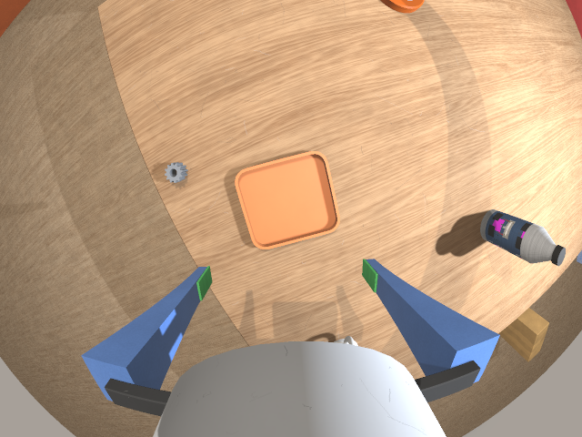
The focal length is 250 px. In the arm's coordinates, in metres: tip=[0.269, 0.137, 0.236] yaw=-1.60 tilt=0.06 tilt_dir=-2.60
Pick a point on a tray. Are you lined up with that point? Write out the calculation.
Tray: pixel (288, 199)
Spot straight below the gripper: (280, 211)
Gap right in the picture ≈ 0.013 m
Gap up in the picture ≈ 0.015 m
Picture right, in the arm's axes = (cos(yaw), sin(yaw)) = (cos(-1.60), sin(-1.60)) = (-0.029, -1.000)
Picture up, in the arm's axes = (-sin(yaw), cos(yaw)) = (1.000, -0.029)
Move = gap right · picture right + gap up · picture up = 0.013 · (-0.029, -1.000) + 0.015 · (1.000, -0.029) = (0.015, -0.013) m
Goal = tip + move = (0.269, 0.137) + (0.015, -0.013) = (0.284, 0.124) m
Length of the move = √(0.015² + (-0.013)²) = 0.01985 m
Lined up (within 0.02 m)? 0.01985 < 0.02, so yes
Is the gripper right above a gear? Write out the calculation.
Gear: pixel (172, 172)
Spot straight below the gripper: (280, 211)
Gap right in the picture ≈ -0.148 m
Gap up in the picture ≈ 0.065 m
Picture right, in the arm's axes = (cos(yaw), sin(yaw)) = (cos(-1.60), sin(-1.60)) = (-0.029, -1.000)
Picture up, in the arm's axes = (-sin(yaw), cos(yaw)) = (1.000, -0.029)
Move = gap right · picture right + gap up · picture up = -0.148 · (-0.029, -1.000) + 0.065 · (1.000, -0.029) = (0.069, 0.146) m
Goal = tip + move = (0.269, 0.137) + (0.069, 0.146) = (0.338, 0.283) m
Length of the move = √(0.069² + 0.146²) = 0.161 m
Lined up (within 0.02 m)? 0.161 ≥ 0.02, so no
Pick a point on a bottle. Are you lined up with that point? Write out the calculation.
Bottle: pixel (520, 238)
Spot straight below the gripper: (280, 211)
Gap right in the picture ≈ 0.379 m
Gap up in the picture ≈ -0.036 m
Picture right, in the arm's axes = (cos(yaw), sin(yaw)) = (cos(-1.60), sin(-1.60)) = (-0.029, -1.000)
Picture up, in the arm's axes = (-sin(yaw), cos(yaw)) = (1.000, -0.029)
Move = gap right · picture right + gap up · picture up = 0.379 · (-0.029, -1.000) + (-0.036) · (1.000, -0.029) = (-0.047, -0.378) m
Goal = tip + move = (0.269, 0.137) + (-0.047, -0.378) = (0.222, -0.241) m
Length of the move = √((-0.047)² + (-0.378)²) = 0.381 m
Lined up (within 0.02 m)? 0.381 ≥ 0.02, so no
